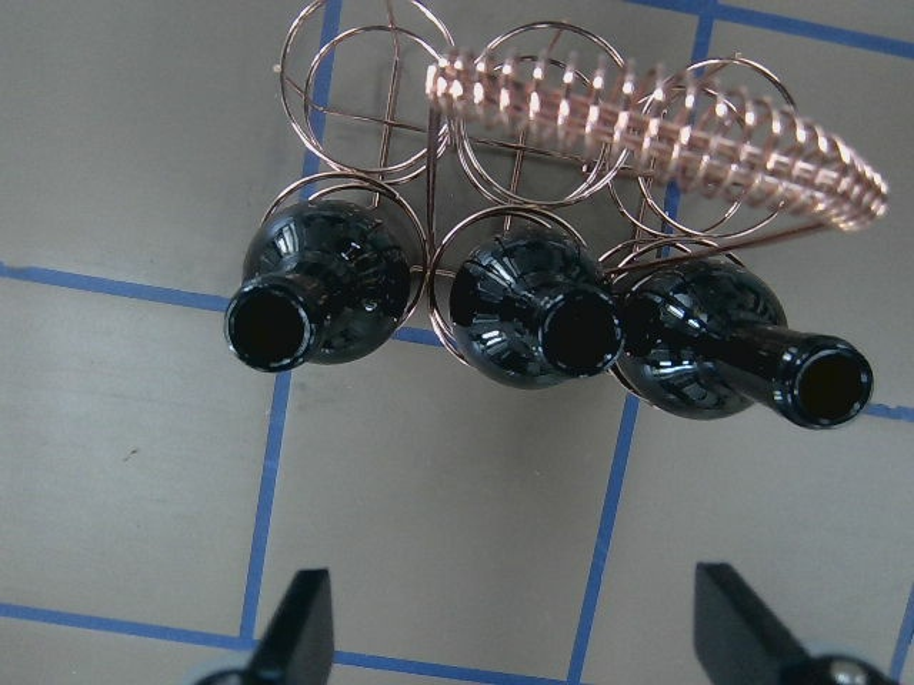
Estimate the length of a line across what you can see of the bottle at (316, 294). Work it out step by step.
Physical size ≈ 6.8 cm
Endpoints: (303, 202), (326, 363)
Size in the image = √((326 − 303)² + (363 − 202)²) = 163 px
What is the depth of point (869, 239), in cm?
44.8
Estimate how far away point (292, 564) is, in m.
0.47
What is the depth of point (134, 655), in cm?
47.2
